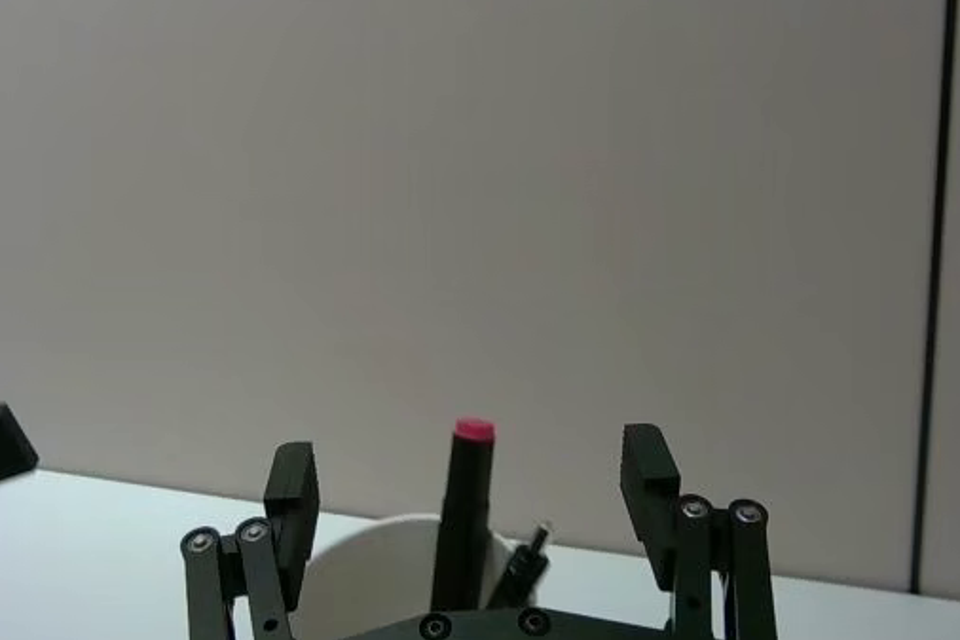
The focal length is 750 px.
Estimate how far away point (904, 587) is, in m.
0.35
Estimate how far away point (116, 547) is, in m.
0.46
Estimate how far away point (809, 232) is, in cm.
31.5
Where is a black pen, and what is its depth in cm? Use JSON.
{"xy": [465, 515], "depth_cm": 25.7}
